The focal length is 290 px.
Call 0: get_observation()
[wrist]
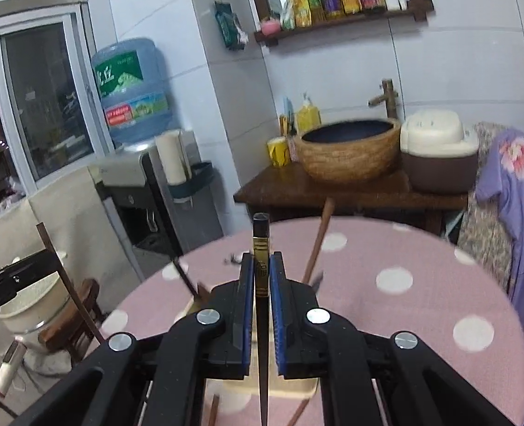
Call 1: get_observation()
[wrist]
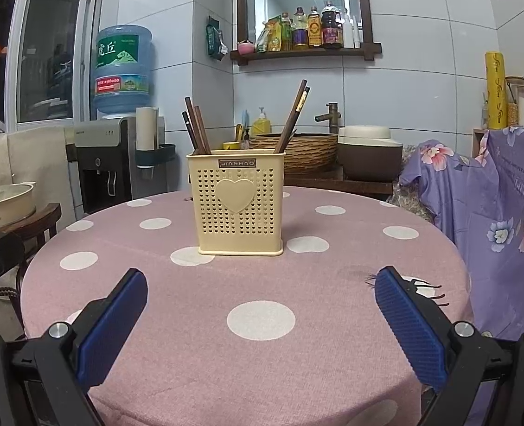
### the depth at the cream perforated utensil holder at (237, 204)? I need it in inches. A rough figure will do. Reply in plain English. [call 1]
From the look of it, the cream perforated utensil holder at (237, 204) is 16 inches from the camera.

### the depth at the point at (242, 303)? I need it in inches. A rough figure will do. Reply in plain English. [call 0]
The distance between the lens and the point at (242, 303) is 3 inches.

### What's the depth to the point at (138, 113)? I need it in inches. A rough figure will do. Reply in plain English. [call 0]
The point at (138, 113) is at a depth of 35 inches.

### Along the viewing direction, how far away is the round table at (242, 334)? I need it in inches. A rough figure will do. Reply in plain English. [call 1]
The round table at (242, 334) appears at a camera distance of 10 inches.

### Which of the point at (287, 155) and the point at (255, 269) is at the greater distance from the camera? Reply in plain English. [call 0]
Of the point at (287, 155) and the point at (255, 269), the more remote from the camera is the point at (287, 155).

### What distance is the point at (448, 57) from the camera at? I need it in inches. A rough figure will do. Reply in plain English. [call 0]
The camera is separated from the point at (448, 57) by 32 inches.

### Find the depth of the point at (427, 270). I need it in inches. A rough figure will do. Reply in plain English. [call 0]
From the look of it, the point at (427, 270) is 18 inches from the camera.

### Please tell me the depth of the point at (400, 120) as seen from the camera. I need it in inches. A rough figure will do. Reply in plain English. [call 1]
The distance between the lens and the point at (400, 120) is 48 inches.

